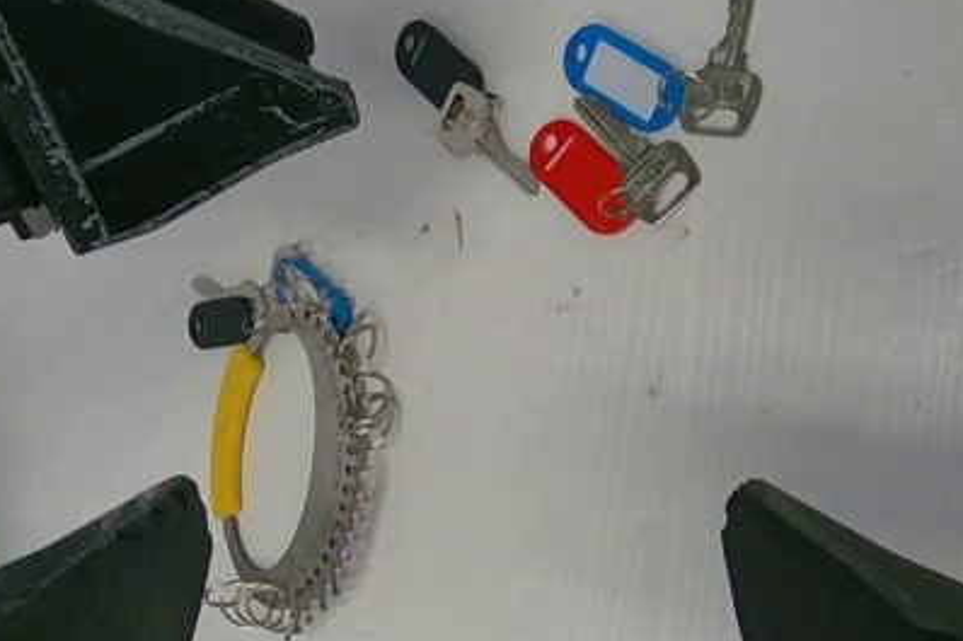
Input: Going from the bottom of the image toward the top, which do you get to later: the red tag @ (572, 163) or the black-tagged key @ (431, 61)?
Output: the black-tagged key
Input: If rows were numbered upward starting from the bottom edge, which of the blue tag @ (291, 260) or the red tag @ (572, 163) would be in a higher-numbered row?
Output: the red tag
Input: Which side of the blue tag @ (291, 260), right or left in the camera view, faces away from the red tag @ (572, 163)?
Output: left
